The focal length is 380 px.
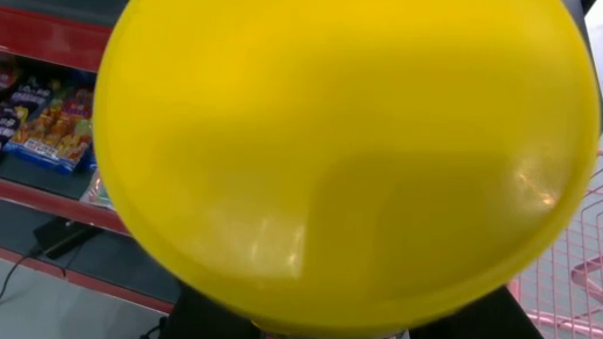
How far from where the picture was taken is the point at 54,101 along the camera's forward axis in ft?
2.601

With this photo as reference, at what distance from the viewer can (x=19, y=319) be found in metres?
1.054

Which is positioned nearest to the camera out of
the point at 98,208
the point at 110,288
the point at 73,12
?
the point at 73,12

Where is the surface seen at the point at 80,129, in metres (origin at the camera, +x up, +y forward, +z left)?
(0.080, 0.757, 0.445)

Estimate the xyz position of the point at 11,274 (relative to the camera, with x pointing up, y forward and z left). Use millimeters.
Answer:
(-315, 1109, 870)

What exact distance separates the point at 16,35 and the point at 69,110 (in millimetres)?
491

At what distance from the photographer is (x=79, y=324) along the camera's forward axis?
1048mm

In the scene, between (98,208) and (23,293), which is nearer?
(98,208)

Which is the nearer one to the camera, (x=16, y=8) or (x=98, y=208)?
(x=16, y=8)

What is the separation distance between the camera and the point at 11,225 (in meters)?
1.076

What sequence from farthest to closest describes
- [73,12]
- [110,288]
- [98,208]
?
[110,288] → [98,208] → [73,12]

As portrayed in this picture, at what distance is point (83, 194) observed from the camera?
0.704 m

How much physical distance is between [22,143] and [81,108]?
0.127 m

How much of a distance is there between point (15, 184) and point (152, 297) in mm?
458

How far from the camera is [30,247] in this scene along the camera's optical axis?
3.425 ft

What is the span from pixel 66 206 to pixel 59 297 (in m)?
0.549

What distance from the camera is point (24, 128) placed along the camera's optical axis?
75.4cm

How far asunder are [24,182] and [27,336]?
1.955 feet

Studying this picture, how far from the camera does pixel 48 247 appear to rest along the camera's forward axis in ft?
3.394

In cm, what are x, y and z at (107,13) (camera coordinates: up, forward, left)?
(13.5, 32.8, 16.8)

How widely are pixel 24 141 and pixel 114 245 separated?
436mm

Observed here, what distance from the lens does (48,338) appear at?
103.1 centimetres

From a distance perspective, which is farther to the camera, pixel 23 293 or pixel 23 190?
pixel 23 293
